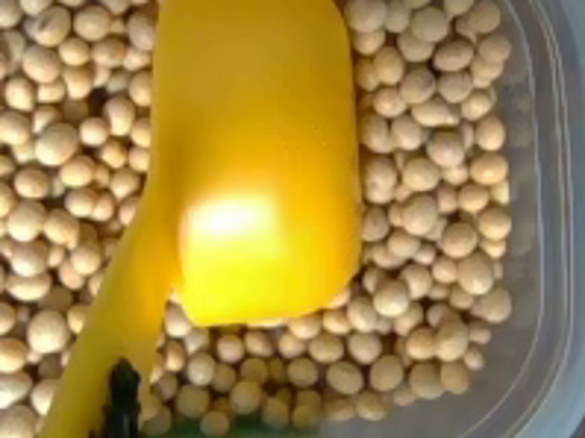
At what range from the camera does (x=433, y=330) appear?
0.182 meters

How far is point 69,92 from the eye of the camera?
0.163m

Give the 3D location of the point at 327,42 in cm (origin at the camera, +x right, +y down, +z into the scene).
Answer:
(0.6, -3.0, 15.7)

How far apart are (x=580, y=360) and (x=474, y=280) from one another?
2.3 cm

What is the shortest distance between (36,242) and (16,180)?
0.012 m

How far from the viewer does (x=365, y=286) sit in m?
0.184

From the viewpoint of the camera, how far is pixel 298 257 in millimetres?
155

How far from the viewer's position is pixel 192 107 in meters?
0.150

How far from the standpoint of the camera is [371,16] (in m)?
0.163

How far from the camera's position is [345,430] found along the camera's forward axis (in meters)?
0.182

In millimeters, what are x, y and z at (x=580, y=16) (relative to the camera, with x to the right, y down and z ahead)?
(47, -33, 155)

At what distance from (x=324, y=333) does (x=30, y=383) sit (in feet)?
0.180

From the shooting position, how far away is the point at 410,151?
0.572 ft

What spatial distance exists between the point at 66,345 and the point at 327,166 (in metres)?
0.061

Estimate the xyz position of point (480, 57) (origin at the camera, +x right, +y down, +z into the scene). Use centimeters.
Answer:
(3.3, -2.9, 16.7)

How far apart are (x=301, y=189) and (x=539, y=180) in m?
0.045

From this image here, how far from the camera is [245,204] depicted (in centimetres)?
15.0

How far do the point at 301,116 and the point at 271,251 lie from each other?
0.072 ft
